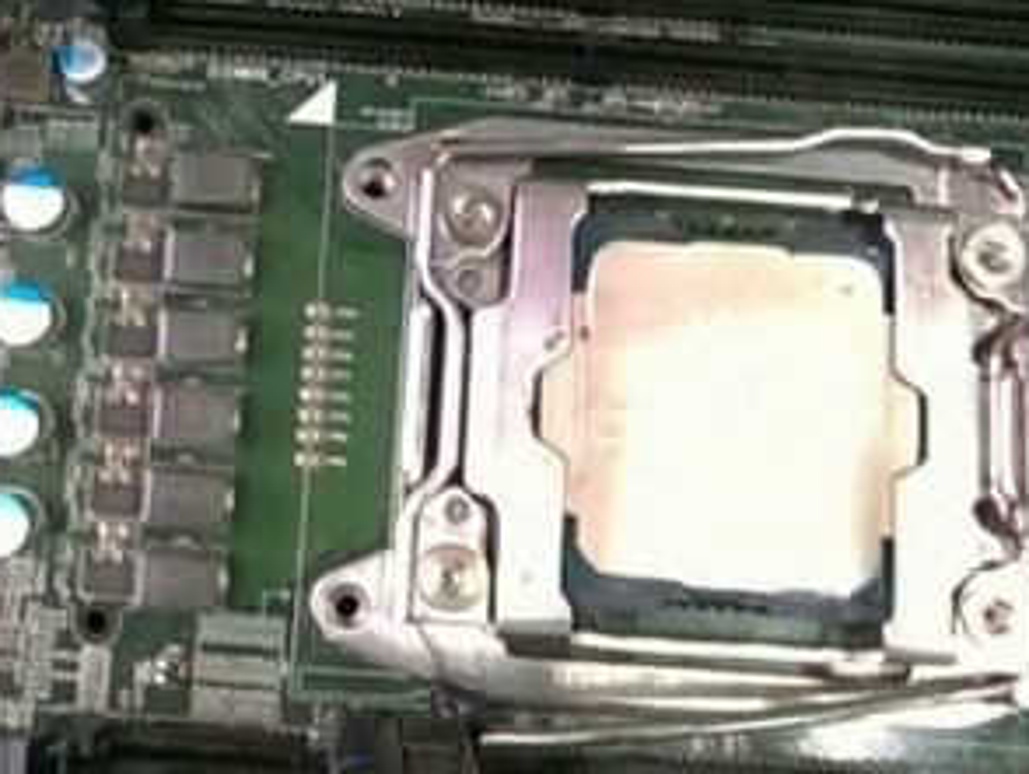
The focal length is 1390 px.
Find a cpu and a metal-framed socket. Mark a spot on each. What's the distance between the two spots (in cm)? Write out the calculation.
Cpu: at (740, 422), depth ≈ 17.7 cm
Metal-framed socket: at (435, 390), depth ≈ 18.2 cm
Gap in the image plane ≈ 3.9 cm
Depth gap = 18.2 − 17.7 = 0.5 cm
Total distance = √(gap in the image plane² + depth gap²) = √(3.9² + 0.5²) = 3.9 cm
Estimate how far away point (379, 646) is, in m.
0.178
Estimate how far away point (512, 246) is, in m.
0.183
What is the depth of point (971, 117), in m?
0.193
